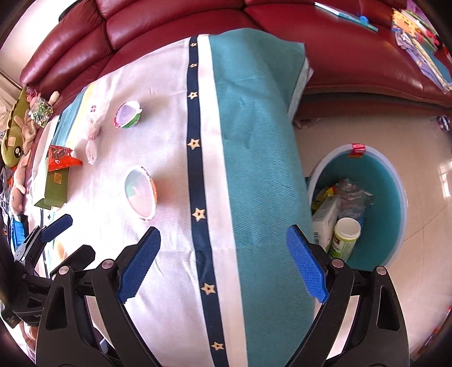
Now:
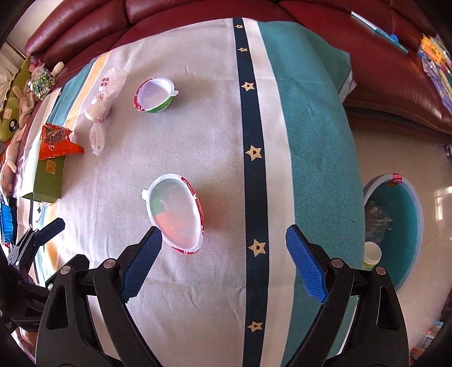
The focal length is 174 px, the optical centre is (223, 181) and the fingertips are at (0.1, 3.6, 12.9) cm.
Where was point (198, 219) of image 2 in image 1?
[152, 195]
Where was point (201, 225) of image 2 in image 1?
[154, 200]
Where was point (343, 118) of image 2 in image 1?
[274, 102]
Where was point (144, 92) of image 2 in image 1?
[122, 113]
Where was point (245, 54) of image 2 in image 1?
[194, 69]
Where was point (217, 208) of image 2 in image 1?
[169, 187]
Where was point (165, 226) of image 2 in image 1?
[135, 205]
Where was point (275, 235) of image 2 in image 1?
[212, 203]
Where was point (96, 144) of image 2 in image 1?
[91, 156]
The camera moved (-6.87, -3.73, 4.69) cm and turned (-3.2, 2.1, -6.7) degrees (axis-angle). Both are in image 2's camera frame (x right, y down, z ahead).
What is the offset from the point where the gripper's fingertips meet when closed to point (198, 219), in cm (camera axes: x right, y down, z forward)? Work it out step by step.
Match in image 1: (152, 195)
Lens distortion: too large to triangulate
Depth: about 13.7 cm
Right of the camera = (x - centre x) * depth / focal length = (198 - 223) * 13.7 / 174 = -2.0 cm
Down from the camera = (y - centre y) * depth / focal length = (219 - 181) * 13.7 / 174 = 3.0 cm
From the fingertips = (right, down, depth) - fingertips = (-2.0, 3.0, 13.7) - (0.1, 3.6, 12.9) = (-2.1, -0.6, 0.8) cm
Between the fingers? maybe
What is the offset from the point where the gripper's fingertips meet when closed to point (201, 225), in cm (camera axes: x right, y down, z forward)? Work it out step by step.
Match in image 1: (154, 200)
Lens distortion: too large to triangulate
Depth: about 13.6 cm
Right of the camera = (x - centre x) * depth / focal length = (201 - 223) * 13.6 / 174 = -1.7 cm
Down from the camera = (y - centre y) * depth / focal length = (225 - 181) * 13.6 / 174 = 3.4 cm
From the fingertips = (right, down, depth) - fingertips = (-1.7, 3.4, 13.6) - (0.1, 3.6, 12.9) = (-1.8, -0.2, 0.7) cm
Between the fingers? maybe
